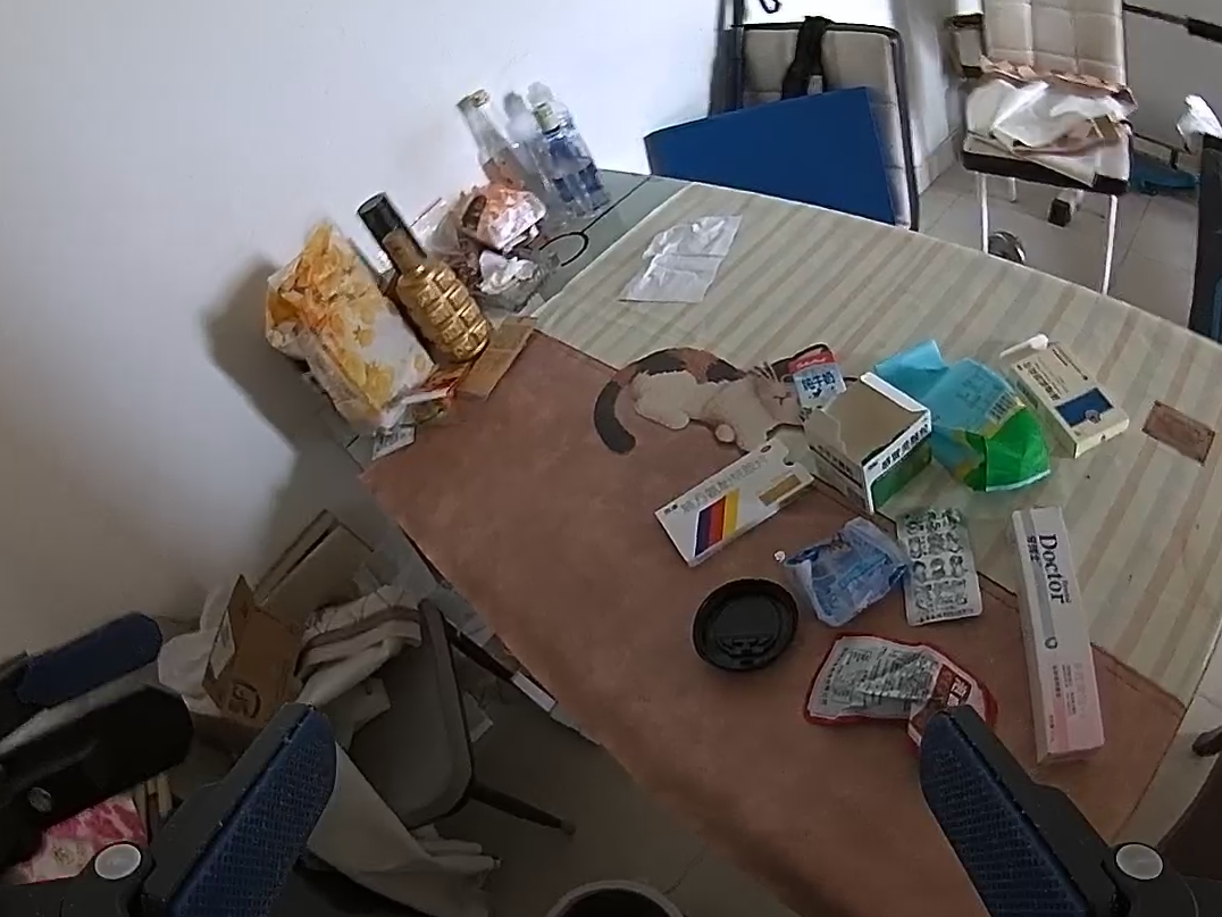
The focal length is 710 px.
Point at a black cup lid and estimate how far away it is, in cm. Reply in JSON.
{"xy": [745, 625], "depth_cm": 59.2}
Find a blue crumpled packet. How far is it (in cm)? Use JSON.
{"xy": [840, 575], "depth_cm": 57.1}
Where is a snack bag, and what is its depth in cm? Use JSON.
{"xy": [342, 334], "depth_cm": 85.0}
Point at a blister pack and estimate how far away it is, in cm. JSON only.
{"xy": [939, 566], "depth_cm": 55.5}
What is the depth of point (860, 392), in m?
0.592
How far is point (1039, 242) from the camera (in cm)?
158.7
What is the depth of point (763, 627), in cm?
58.4
